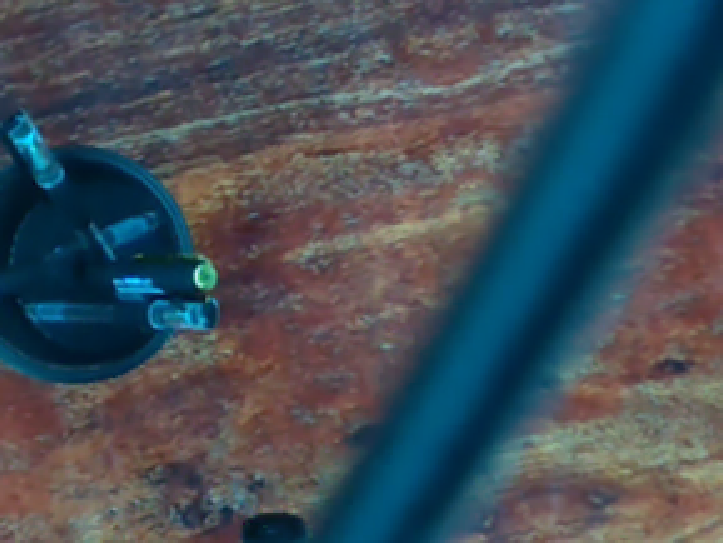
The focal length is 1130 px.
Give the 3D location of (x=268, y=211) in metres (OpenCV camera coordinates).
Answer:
(-0.043, -0.028, 0.528)

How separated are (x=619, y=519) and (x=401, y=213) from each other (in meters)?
0.179

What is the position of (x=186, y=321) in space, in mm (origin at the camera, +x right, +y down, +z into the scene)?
(-63, 18, 405)

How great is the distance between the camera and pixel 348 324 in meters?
0.533

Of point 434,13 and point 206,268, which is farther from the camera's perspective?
point 434,13

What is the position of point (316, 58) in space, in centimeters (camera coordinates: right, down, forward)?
(-2.1, -10.0, 53.0)

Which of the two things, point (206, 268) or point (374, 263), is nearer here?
point (206, 268)

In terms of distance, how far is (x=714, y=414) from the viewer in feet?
1.818

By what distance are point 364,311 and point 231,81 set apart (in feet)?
0.408

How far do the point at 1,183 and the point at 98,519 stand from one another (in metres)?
0.179

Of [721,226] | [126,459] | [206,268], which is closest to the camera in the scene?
[206,268]

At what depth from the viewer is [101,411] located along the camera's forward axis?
0.519m

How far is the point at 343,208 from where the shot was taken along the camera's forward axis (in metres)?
0.532

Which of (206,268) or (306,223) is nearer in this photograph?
(206,268)

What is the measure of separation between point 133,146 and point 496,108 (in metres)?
0.171

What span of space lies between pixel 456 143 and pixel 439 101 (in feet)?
0.071

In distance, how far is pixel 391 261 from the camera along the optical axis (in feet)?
1.756

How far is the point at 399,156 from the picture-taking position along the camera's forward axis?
0.535 m

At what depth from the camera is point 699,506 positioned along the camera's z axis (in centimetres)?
55.3

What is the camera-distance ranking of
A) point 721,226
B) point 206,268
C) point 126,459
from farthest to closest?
point 721,226 → point 126,459 → point 206,268

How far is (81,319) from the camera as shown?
469 millimetres

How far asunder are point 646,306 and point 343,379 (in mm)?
149

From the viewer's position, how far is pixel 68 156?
0.421 metres
